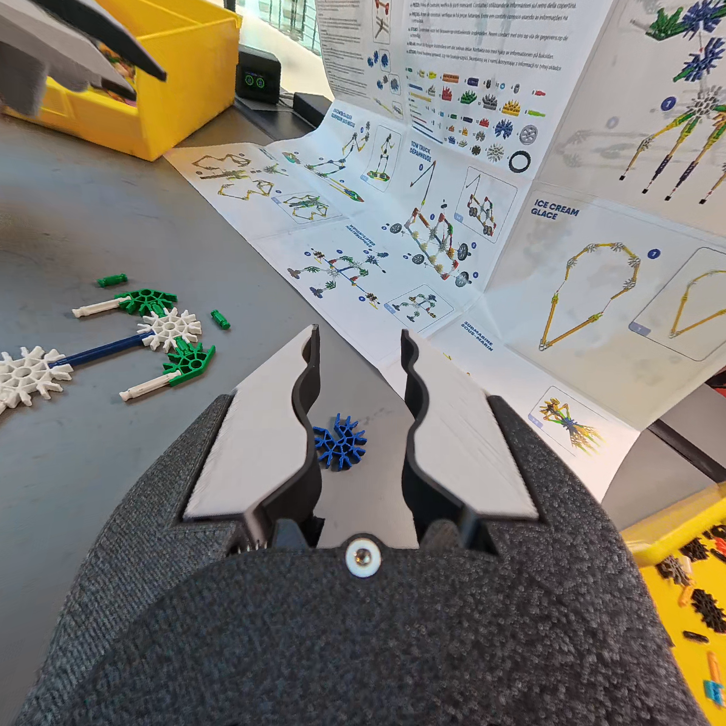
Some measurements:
Measured from the camera, the closer of the blue connector seen at (340, 442) and the surface at (42, 240) is the blue connector seen at (340, 442).
The depth of the surface at (468, 270) exceeds that of the grey table seen at (98, 452) by 18.1 cm.
From the camera's viewpoint, the farther of the surface at (44, 600) and the surface at (297, 684) is the surface at (44, 600).
